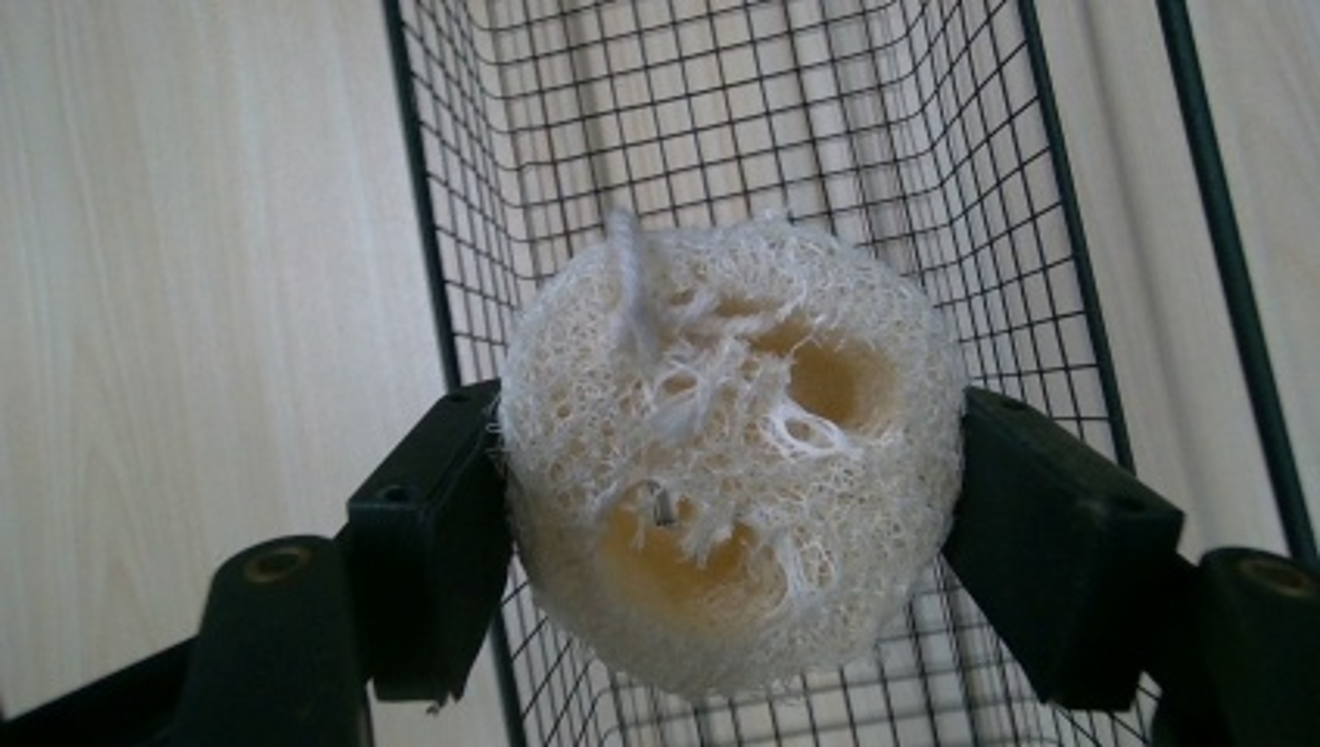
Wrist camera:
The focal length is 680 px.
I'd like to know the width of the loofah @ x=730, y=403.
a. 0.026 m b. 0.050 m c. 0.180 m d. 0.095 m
b. 0.050 m
